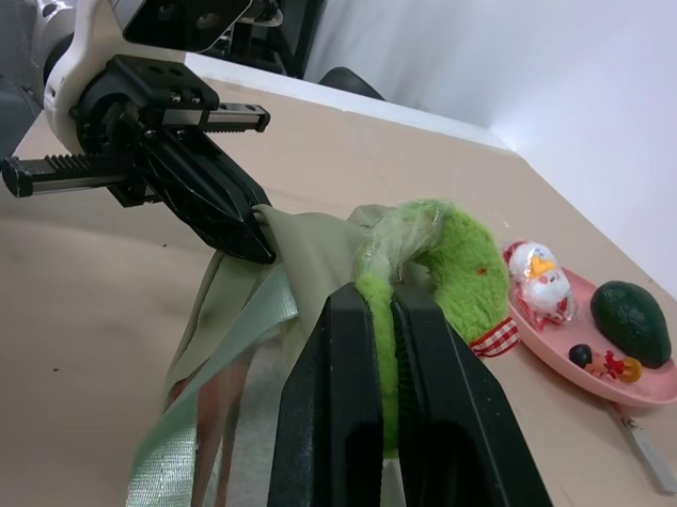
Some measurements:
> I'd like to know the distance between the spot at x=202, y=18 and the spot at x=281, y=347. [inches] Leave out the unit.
5.4
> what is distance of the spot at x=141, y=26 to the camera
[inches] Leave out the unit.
6.2
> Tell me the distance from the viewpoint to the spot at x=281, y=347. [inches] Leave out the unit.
4.7
